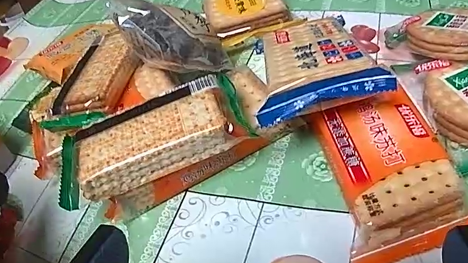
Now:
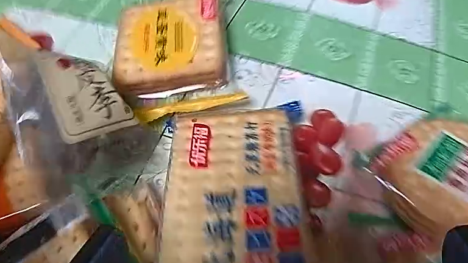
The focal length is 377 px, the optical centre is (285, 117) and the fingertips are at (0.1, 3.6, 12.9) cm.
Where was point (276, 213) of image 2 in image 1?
[339, 44]
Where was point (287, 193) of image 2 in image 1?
[344, 37]
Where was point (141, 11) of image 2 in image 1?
out of view
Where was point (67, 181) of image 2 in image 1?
[189, 69]
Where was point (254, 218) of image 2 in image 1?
[326, 48]
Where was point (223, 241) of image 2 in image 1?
[309, 58]
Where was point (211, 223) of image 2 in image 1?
[299, 55]
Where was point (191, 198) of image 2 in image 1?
[282, 52]
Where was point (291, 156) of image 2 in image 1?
[342, 29]
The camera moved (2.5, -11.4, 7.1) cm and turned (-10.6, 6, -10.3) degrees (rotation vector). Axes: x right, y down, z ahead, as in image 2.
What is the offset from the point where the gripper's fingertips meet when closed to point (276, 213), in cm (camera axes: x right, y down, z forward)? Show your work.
Match in image 1: (339, 44)
Lens distortion: small
Without the rotation = (339, 44) rotated by (10.6, -6, 10.3) degrees = (320, -22)
Parallax in y = -22 - 213 = -235 px
Pixels from centre = -22 - 117 = -139 px
Depth = (focal length * move down - pixels from centre * move ahead) / parallax = (377 * (-11.4) - (-139) * 7.1) / (-235) = (-4297.8 - (-986.9)) / (-235) = -3310.9 / (-235) = 14.1 cm
Right of the camera = (x - centre x) * depth / focal length = (276 - 285) * 14.1 / 377 = -0.3 cm
Down from the camera = (y - centre y) * depth / focal length = (213 - 117) * 14.1 / 377 = 3.6 cm
Offset = (right, down, depth) - fingertips = (-0.3, 3.6, 14.1) - (0.1, 3.6, 12.9) = (-0.4, 0.0, 1.2) cm
Between the fingers? maybe
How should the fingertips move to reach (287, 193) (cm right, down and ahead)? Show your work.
Match in image 1: (344, 37)
Lens distortion: small
Without the rotation = (344, 37) rotated by (10.6, -6, 10.3) degrees = (327, -29)
Parallax in y = -29 - 193 = -222 px
Pixels from centre = -29 - 117 = -146 px
Depth = (focal length * move down - pixels from centre * move ahead) / parallax = (377 * (-11.4) - (-146) * 7.1) / (-222) = (-4297.8 - (-1036.6)) / (-222) = -3261.2 / (-222) = 14.7 cm
Right of the camera = (x - centre x) * depth / focal length = (287 - 285) * 14.7 / 377 = 0.1 cm
Down from the camera = (y - centre y) * depth / focal length = (193 - 117) * 14.7 / 377 = 3.0 cm
Offset = (right, down, depth) - fingertips = (0.1, 3.0, 14.7) - (0.1, 3.6, 12.9) = (0.0, -0.6, 1.8) cm
Between the fingers? no
